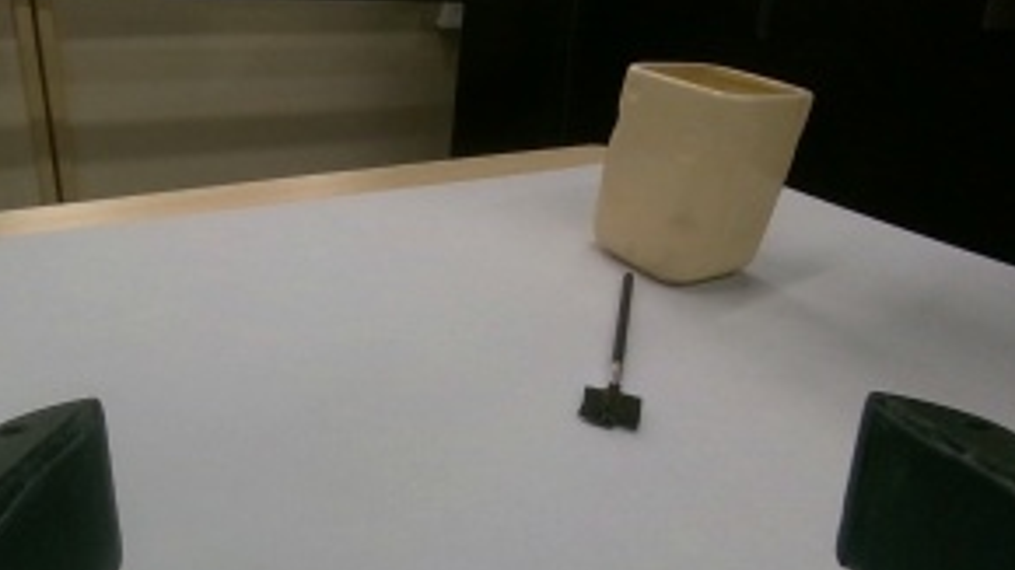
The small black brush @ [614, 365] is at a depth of 35.0cm.
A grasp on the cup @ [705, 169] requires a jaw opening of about 10.0cm.
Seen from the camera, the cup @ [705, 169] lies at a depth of 40.3cm.
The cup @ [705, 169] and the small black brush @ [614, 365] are 13.3cm apart.
